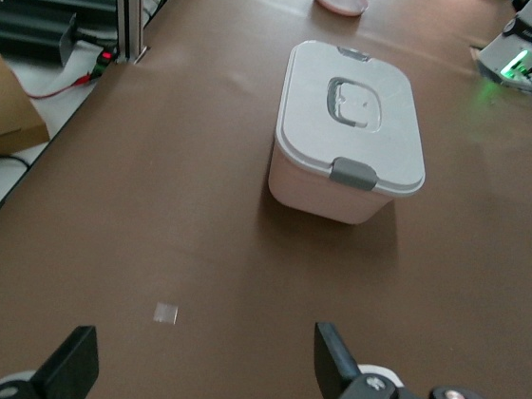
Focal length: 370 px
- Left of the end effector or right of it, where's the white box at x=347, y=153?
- Right
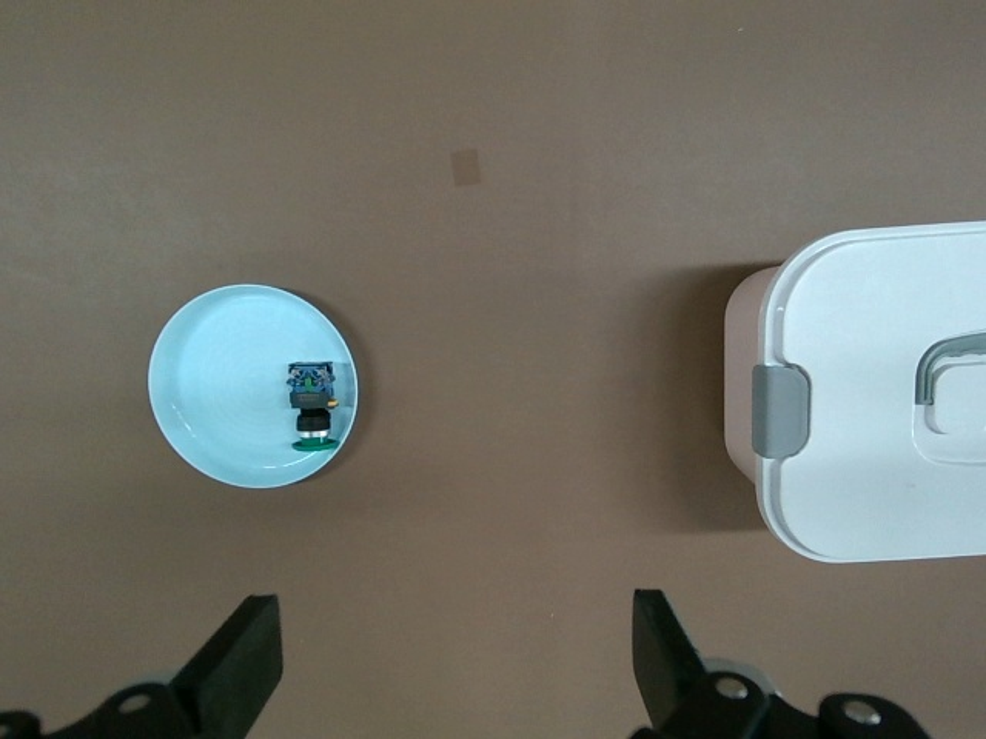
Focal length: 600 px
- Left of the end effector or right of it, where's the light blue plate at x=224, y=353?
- Left
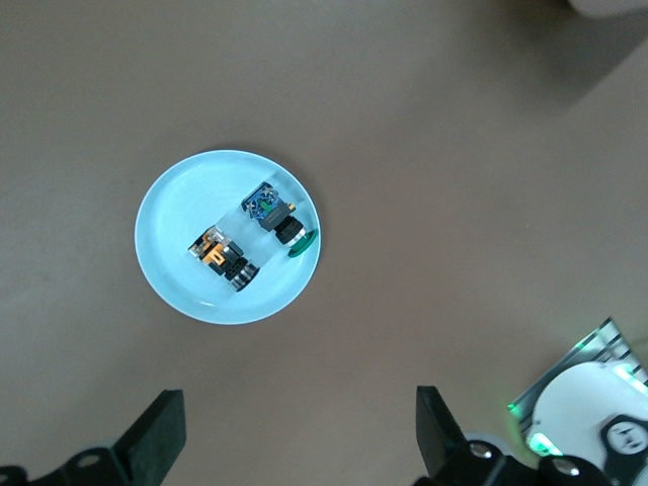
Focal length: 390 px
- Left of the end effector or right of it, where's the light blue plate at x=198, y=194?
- Left
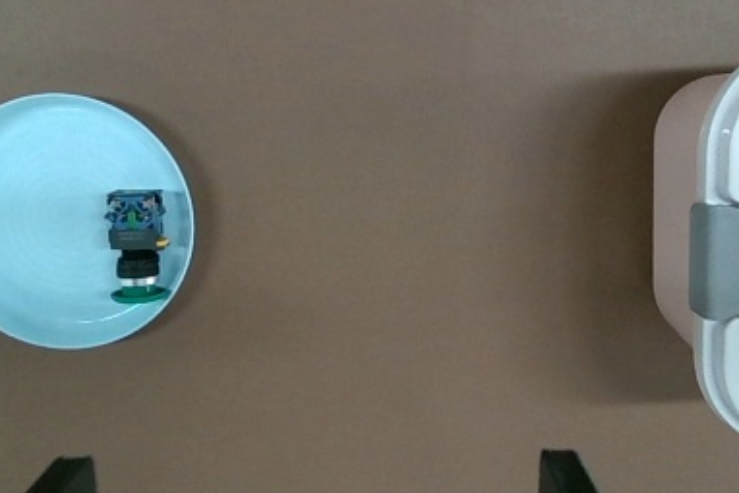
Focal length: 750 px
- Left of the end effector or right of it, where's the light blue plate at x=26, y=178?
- Left
